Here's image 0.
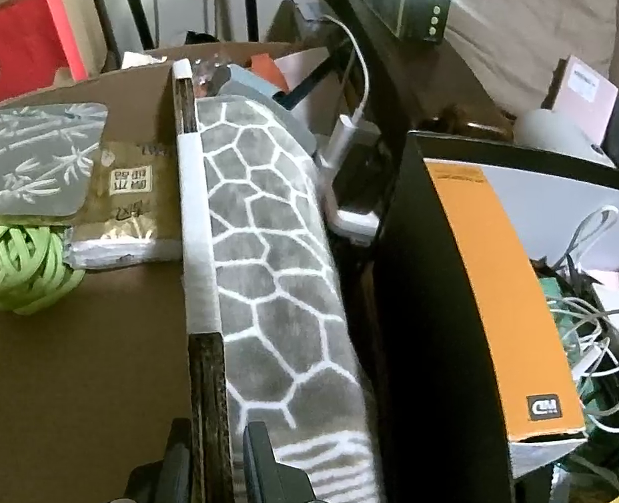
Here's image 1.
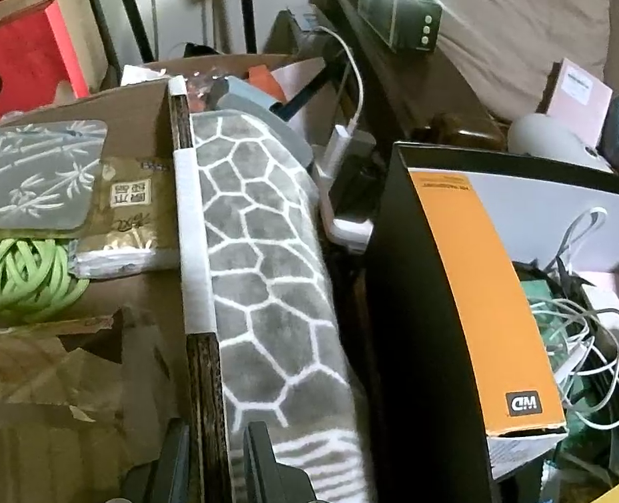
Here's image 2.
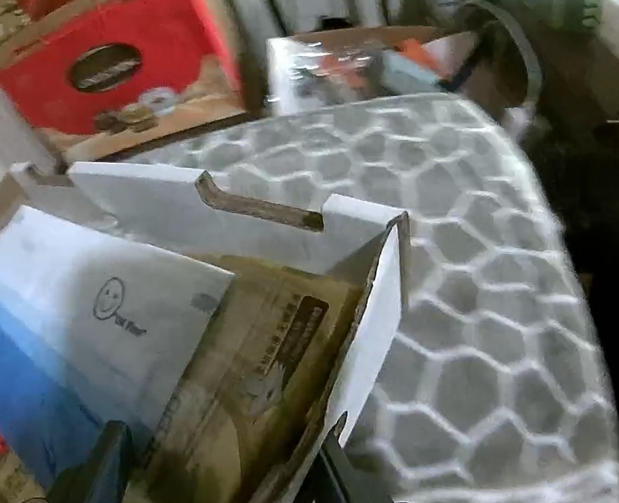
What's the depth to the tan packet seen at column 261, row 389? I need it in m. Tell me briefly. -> About 0.104 metres from the camera.
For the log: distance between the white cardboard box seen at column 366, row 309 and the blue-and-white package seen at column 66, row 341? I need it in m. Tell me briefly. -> Roughly 0.106 metres.
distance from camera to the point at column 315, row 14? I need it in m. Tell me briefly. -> Close to 0.896 metres.
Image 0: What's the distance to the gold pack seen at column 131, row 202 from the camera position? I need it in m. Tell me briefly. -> About 0.172 metres from the camera.
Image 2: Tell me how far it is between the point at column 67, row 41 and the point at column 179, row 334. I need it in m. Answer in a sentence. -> It's about 0.534 metres.
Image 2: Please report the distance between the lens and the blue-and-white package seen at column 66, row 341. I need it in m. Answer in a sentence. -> The blue-and-white package seen at column 66, row 341 sits about 0.128 metres away.
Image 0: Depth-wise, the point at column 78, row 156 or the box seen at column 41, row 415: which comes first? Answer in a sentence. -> That's the box seen at column 41, row 415.
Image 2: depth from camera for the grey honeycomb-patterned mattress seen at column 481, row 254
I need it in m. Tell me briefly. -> Depth: 0.191 metres.
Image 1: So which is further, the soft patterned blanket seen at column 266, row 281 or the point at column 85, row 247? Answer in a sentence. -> I think the soft patterned blanket seen at column 266, row 281.
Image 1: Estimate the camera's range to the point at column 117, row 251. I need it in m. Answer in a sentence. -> It's roughly 0.173 metres from the lens.
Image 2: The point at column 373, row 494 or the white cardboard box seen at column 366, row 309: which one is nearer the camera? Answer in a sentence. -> The point at column 373, row 494 is closer.
